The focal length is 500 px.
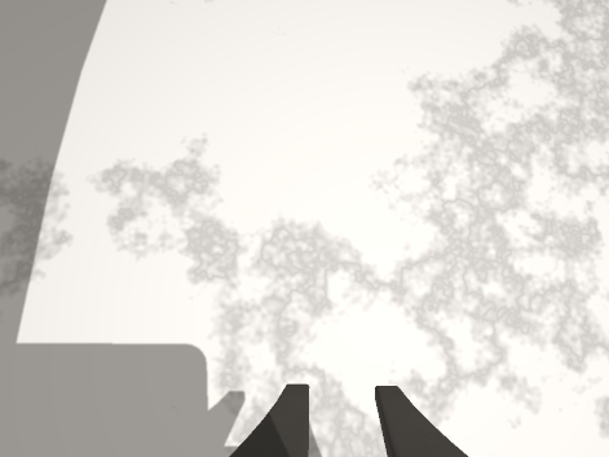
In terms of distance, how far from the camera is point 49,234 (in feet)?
0.891

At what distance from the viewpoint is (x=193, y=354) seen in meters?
0.262

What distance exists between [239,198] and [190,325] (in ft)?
0.244

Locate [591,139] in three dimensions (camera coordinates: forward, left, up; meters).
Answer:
(0.308, -0.175, 0.054)

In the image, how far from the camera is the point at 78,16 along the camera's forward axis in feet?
0.995

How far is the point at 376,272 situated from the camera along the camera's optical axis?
27.9 centimetres

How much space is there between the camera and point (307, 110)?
299 millimetres

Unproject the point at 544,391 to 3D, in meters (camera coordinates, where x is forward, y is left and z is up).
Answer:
(0.270, -0.129, -0.088)

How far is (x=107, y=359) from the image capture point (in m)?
0.259

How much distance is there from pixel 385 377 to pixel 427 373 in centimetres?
2.3

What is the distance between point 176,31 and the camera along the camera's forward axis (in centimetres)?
30.5

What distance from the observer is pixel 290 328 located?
0.269 metres

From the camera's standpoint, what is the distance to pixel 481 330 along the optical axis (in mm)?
275

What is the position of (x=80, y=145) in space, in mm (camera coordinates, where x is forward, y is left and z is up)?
(284, 127, 47)
